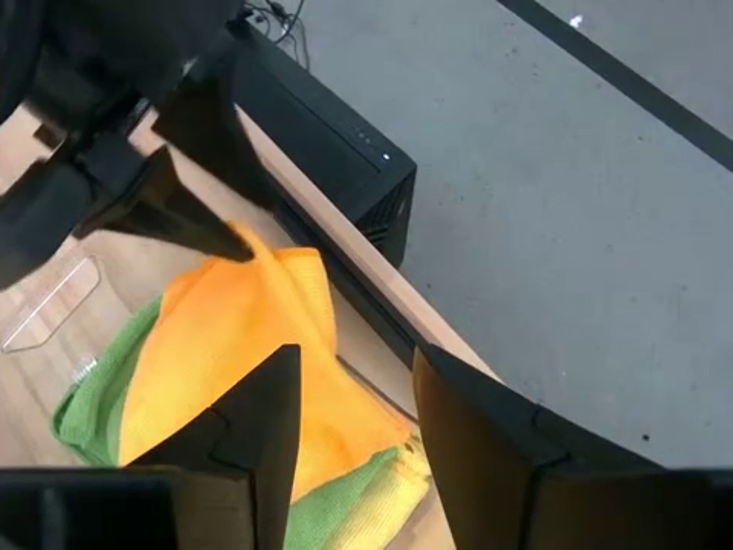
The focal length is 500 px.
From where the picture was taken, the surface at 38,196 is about 0.16m away.
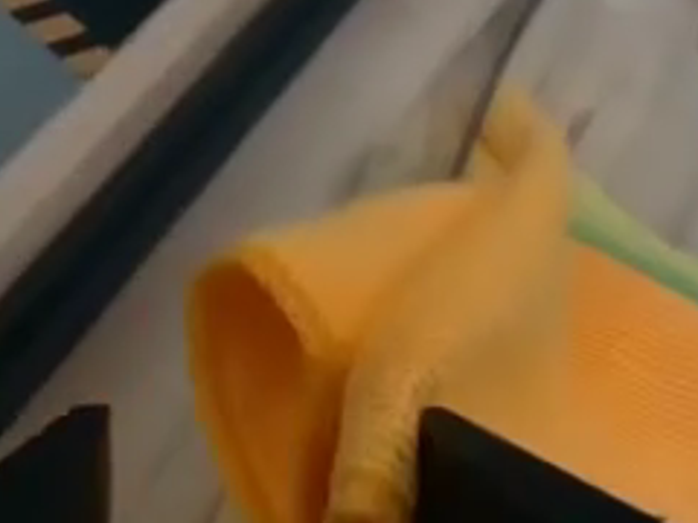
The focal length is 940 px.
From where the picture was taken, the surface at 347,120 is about 0.27m away.
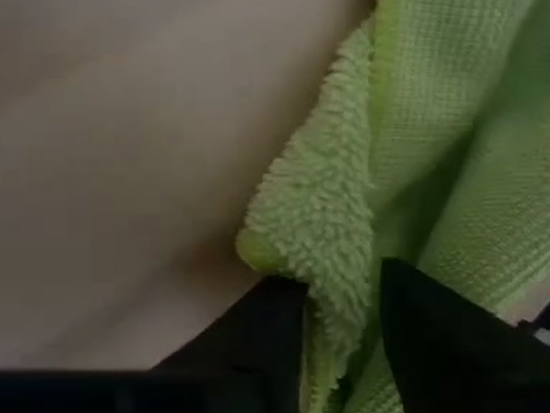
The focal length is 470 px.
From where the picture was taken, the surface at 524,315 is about 0.26m away.
